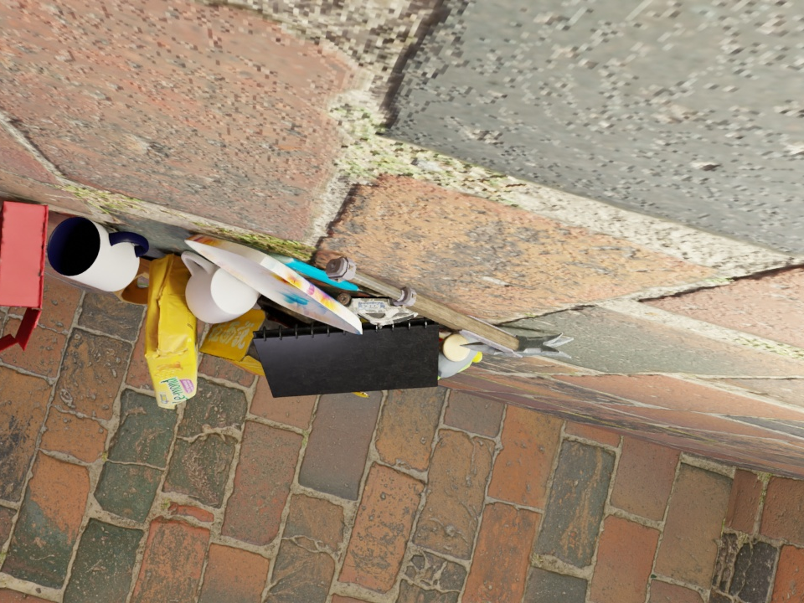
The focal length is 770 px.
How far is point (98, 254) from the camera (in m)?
0.966
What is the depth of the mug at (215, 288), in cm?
103.1
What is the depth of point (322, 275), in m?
0.871
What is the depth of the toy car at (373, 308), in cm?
91.7
